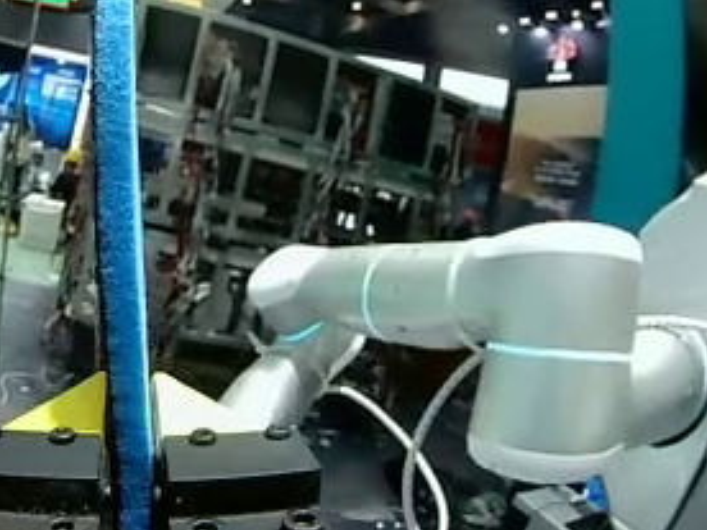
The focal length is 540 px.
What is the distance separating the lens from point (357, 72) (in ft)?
7.993

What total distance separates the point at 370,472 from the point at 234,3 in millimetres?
5632

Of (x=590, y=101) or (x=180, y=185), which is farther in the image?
(x=590, y=101)

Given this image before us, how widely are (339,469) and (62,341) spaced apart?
5.606ft

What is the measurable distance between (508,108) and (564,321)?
284.87 inches

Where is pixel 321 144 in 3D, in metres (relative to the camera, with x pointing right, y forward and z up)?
(-0.138, 2.439, 0.543)

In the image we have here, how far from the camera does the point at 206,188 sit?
2249 millimetres

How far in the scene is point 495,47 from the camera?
22.429 ft

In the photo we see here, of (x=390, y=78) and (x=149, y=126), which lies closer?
(x=149, y=126)

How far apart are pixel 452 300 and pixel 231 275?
6.842 ft

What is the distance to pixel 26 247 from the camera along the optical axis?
423.9cm

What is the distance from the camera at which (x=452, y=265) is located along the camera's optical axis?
44.6 cm

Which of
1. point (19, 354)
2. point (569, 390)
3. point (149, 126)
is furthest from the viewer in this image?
point (19, 354)

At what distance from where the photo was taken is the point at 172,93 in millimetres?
2070

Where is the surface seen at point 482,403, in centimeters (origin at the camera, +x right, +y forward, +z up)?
(10.1, 38.8, -10.1)

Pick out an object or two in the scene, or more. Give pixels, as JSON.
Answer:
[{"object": "insole", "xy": [121, 336]}]

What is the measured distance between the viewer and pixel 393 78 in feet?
8.291

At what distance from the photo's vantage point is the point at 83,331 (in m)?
2.801
